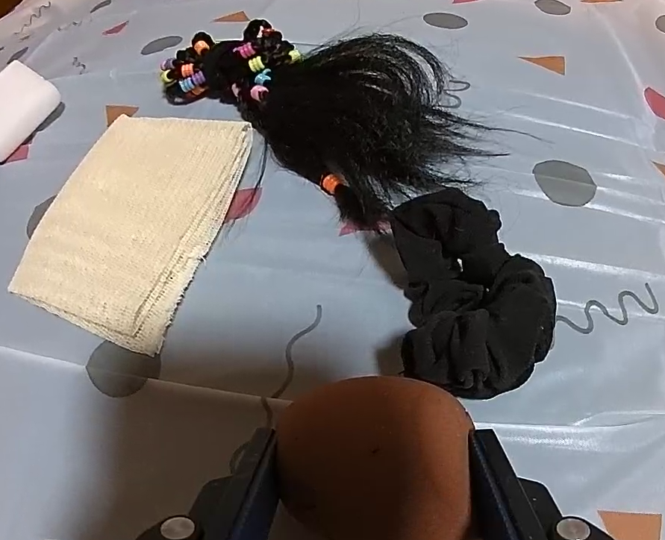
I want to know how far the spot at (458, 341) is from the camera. 11.1 cm
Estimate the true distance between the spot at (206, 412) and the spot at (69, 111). 22.9 cm
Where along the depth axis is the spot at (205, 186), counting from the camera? 17.6 cm
